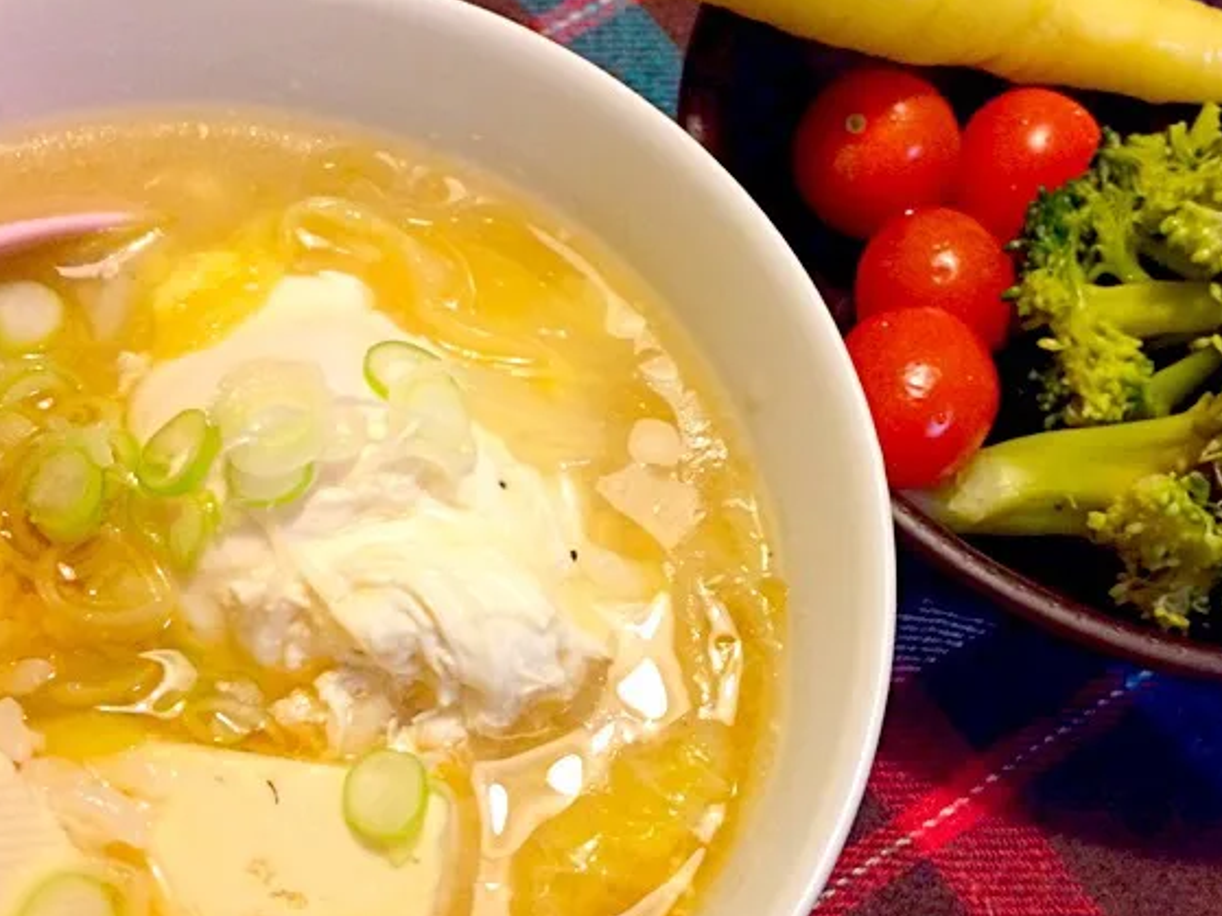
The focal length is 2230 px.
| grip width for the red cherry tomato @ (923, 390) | 26 millimetres. |
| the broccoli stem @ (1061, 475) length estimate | 41 millimetres. |
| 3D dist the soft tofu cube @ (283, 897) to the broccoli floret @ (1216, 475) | 149 millimetres. |
